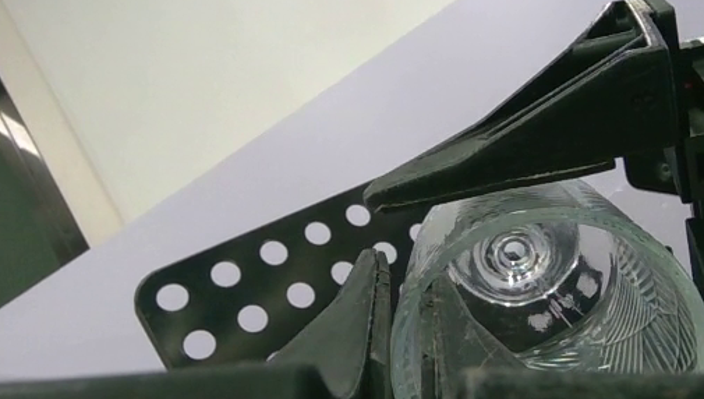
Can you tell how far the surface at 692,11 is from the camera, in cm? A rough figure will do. Somewhere near 78cm.
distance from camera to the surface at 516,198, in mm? 144mm, roughly.
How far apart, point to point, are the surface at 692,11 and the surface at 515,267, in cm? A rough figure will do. My estimate is 79cm.
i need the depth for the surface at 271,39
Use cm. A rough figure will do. Estimated at 102cm.
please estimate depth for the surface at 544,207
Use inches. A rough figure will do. Estimated at 5in.
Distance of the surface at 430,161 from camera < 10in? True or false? true
